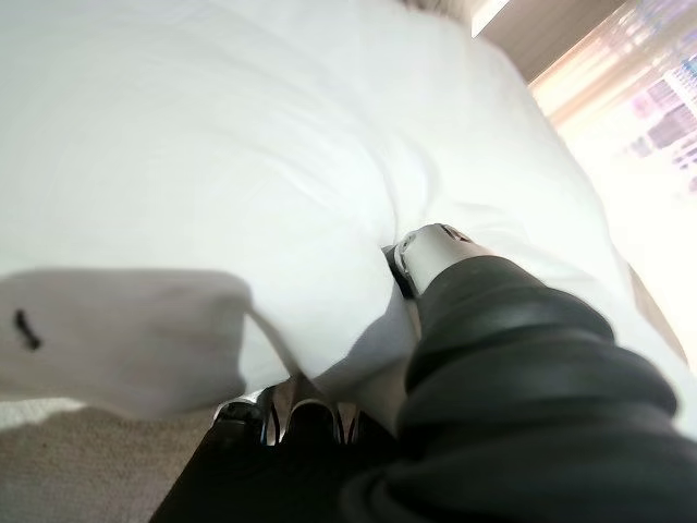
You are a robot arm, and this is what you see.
Q: What depth does the camera see point (615, 213) at?
a: 25.2m
b: 11.9m
c: 2.6m
d: 5.6m
A: c
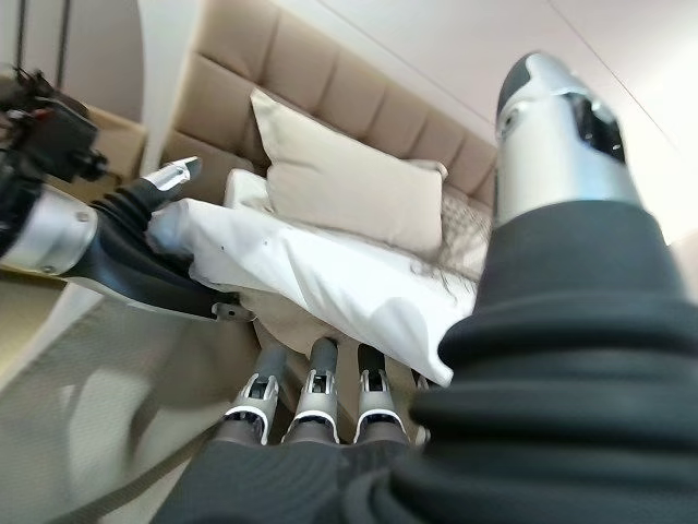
Q: What depth does the camera see point (438, 285) at?
a: 0.7m
b: 1.0m
c: 1.6m
A: b
